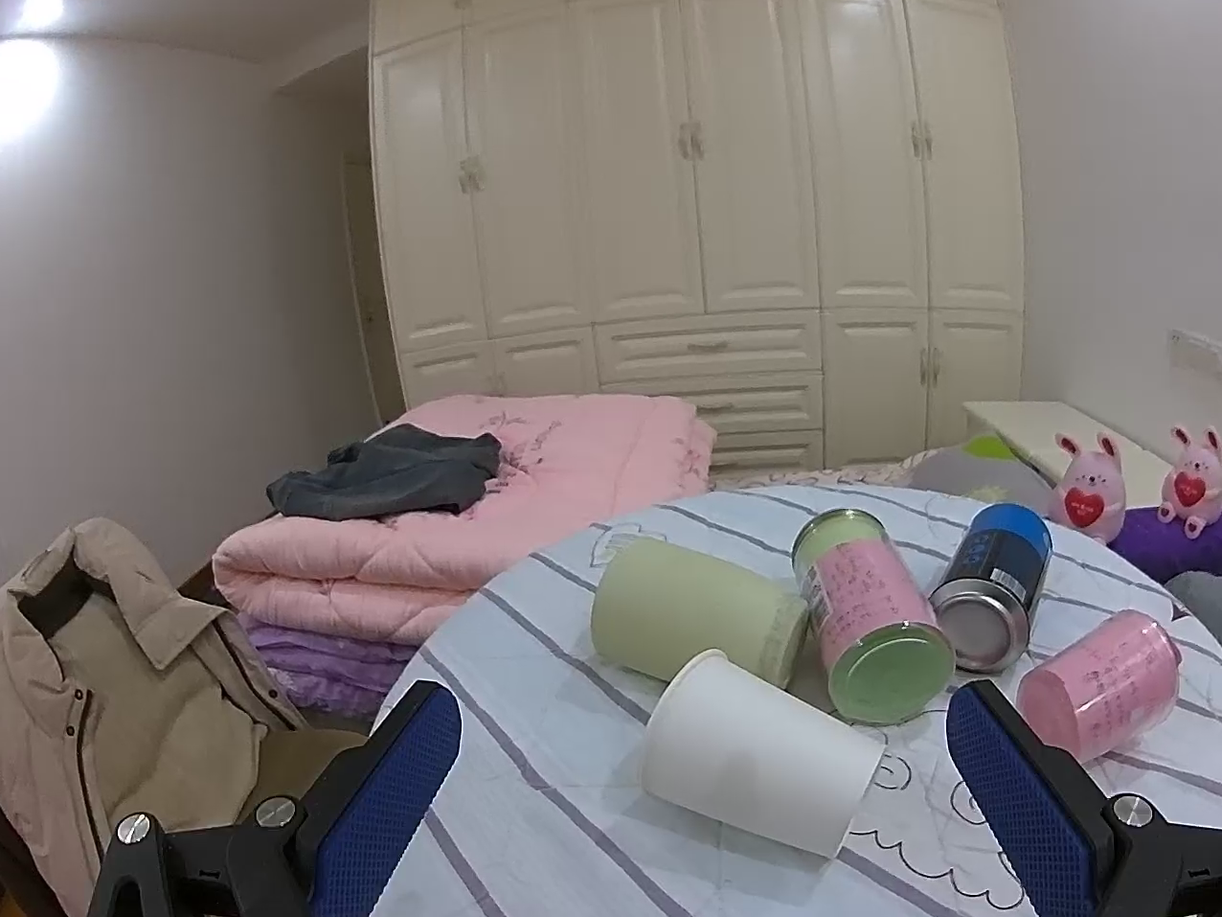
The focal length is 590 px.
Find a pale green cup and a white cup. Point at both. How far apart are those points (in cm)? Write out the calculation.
Pale green cup: at (667, 604), depth ~ 29.7 cm
White cup: at (736, 751), depth ~ 20.6 cm
Difference in the image plane ~ 5.2 cm
Depth difference = 29.7 - 20.6 = 9.1 cm
Total distance = sqrt(difference in the image plane**2 + depth difference**2) = sqrt(5.2**2 + 9.1**2) = 10.5 cm
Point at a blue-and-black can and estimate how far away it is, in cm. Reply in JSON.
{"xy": [986, 595], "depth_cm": 28.5}
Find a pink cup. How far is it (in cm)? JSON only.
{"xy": [1097, 695], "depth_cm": 20.8}
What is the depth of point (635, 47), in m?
1.498
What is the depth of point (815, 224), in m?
1.753
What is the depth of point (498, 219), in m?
1.757
